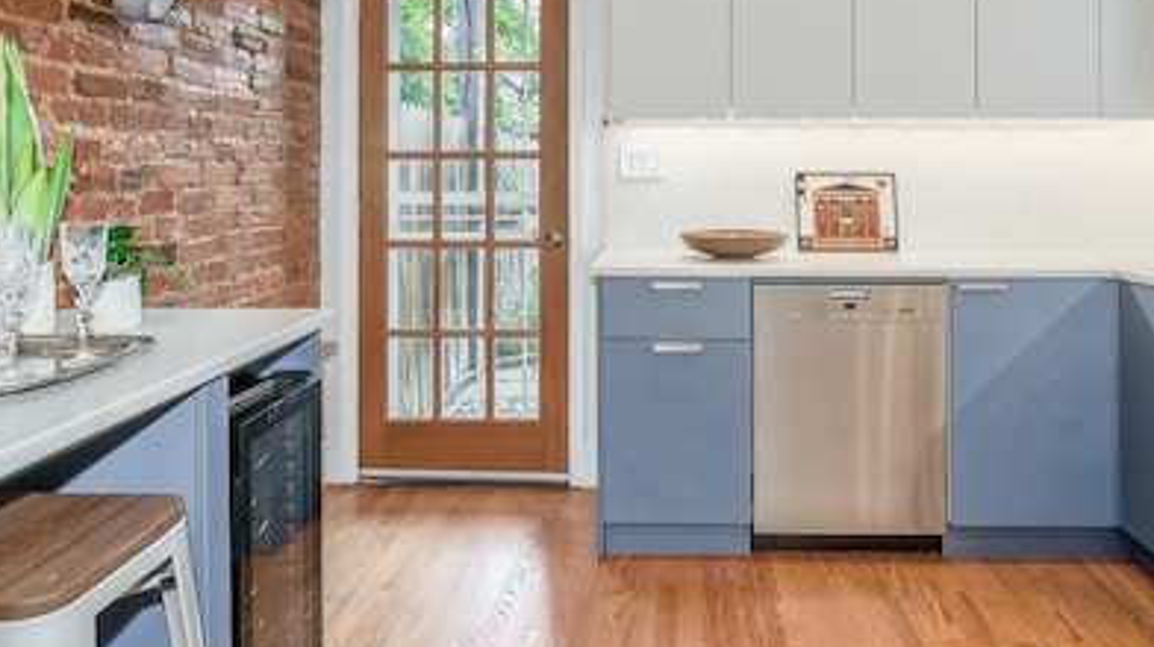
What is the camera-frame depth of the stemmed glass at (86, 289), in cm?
172.8
